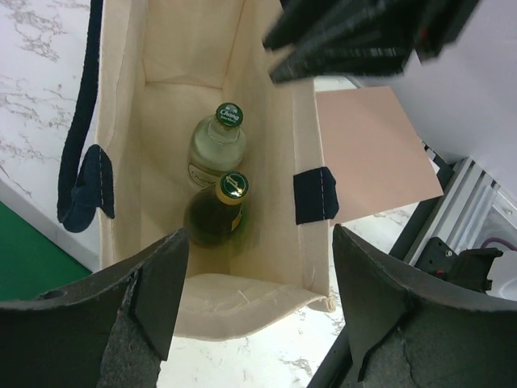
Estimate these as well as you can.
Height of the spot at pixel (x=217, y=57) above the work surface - 0.092 metres
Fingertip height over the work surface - 0.299 metres
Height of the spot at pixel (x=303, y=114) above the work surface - 0.247 metres
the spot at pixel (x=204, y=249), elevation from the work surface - 0.029 metres
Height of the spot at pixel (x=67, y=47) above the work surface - 0.000 metres
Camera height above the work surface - 0.441 metres
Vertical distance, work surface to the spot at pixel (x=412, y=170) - 0.015 metres
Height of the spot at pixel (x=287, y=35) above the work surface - 0.286 metres
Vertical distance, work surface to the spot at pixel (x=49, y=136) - 0.000 metres
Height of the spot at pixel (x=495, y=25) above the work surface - 0.188 metres
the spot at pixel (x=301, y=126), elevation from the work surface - 0.243 metres
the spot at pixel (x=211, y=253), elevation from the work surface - 0.028 metres
